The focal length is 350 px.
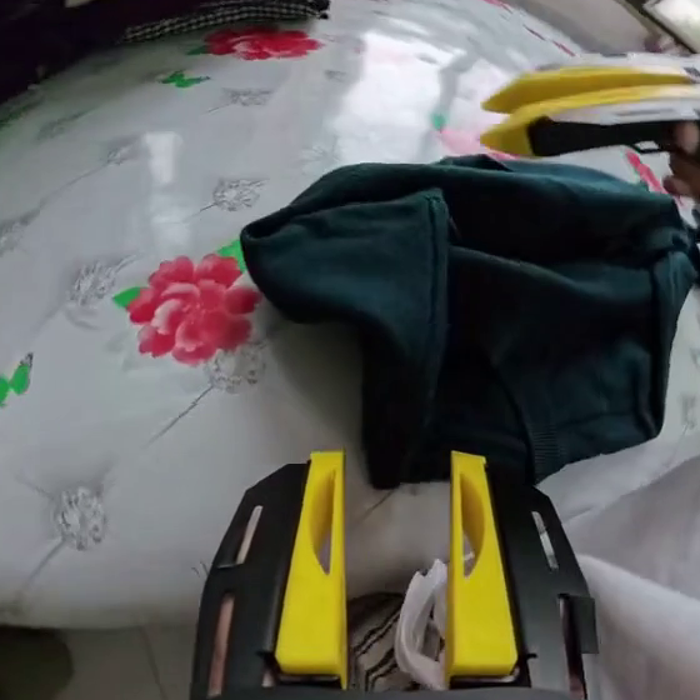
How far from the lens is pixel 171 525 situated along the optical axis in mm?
157

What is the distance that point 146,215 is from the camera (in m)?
0.23

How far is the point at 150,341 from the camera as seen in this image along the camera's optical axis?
0.20 meters

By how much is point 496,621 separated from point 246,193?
29.1 centimetres

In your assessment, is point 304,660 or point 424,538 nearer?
point 304,660

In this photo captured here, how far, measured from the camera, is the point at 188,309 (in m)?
0.21

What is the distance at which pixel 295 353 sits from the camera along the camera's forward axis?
0.21m

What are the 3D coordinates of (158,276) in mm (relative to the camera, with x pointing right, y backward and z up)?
(-123, -217, 53)

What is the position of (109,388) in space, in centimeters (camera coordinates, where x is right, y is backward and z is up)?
(-13.8, -18.0, -1.3)

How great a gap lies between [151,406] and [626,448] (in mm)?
364

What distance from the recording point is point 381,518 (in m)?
0.18

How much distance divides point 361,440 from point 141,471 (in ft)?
0.40

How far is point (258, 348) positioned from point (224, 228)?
98 mm

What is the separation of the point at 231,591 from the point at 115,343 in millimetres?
181

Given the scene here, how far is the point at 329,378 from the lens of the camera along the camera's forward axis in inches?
8.22

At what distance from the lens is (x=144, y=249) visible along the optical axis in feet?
0.73

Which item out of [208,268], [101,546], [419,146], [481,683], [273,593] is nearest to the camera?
[481,683]

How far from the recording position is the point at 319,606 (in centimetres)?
6.0

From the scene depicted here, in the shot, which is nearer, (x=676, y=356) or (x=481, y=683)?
(x=481, y=683)

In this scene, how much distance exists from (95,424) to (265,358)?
10.5 cm

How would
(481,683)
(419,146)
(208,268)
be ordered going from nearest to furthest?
(481,683) < (208,268) < (419,146)

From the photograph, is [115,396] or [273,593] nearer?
[273,593]

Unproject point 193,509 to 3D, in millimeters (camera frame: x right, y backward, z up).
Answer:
(-84, -162, -76)
